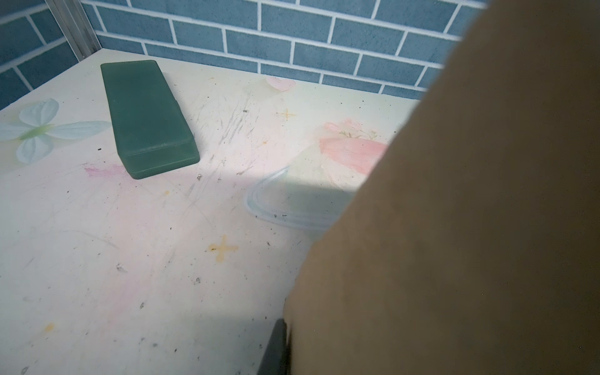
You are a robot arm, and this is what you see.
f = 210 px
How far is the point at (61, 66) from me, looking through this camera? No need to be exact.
Roughly 368 millimeters
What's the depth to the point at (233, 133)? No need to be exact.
Roughly 276 millimeters
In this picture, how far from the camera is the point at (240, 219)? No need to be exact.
Roughly 200 millimeters
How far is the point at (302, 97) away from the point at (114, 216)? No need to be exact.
Roughly 301 millimeters
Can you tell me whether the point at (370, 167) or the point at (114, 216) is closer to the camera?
The point at (114, 216)
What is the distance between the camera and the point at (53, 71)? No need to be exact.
Roughly 358 millimeters
